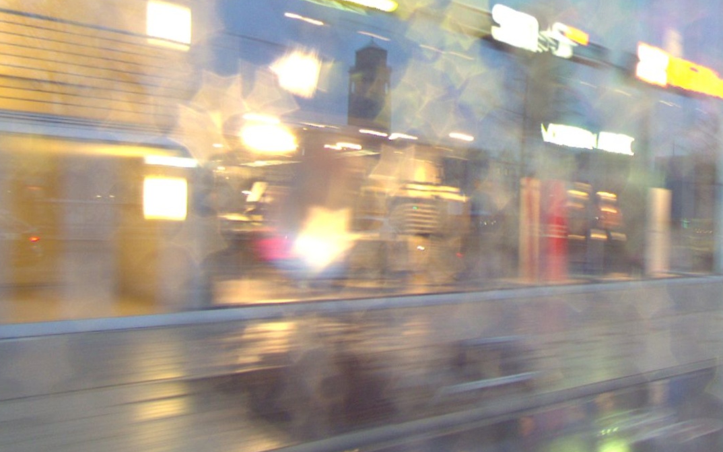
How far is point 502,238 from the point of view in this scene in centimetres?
3034

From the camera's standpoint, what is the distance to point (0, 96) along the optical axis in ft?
25.1

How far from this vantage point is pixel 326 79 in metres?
9.73

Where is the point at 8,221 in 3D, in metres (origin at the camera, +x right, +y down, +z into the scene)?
(-3.84, -0.05, 7.76)

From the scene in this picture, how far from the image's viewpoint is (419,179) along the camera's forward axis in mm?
75274

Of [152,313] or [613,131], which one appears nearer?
[152,313]

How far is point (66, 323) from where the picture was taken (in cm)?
807

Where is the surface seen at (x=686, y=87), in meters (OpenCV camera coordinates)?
(7.72, -3.15, 15.15)

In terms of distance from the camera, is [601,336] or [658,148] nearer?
[601,336]

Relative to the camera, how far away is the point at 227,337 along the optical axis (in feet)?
26.6

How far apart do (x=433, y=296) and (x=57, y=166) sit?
578cm

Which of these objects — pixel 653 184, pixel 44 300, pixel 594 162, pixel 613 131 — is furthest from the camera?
pixel 613 131

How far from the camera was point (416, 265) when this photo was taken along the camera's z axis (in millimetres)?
17682

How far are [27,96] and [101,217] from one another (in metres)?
1.50

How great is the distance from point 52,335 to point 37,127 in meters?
2.25

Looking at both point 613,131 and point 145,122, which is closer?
point 145,122

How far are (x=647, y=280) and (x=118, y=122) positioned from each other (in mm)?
11241

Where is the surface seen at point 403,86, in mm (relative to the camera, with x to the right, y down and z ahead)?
(695, -2116, 10555)

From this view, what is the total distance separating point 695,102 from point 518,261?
5840 mm

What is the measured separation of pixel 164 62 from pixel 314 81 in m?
2.33

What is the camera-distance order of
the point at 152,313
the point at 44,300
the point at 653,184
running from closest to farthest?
the point at 44,300
the point at 152,313
the point at 653,184

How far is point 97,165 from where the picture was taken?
8230 mm

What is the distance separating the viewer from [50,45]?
25.7 ft
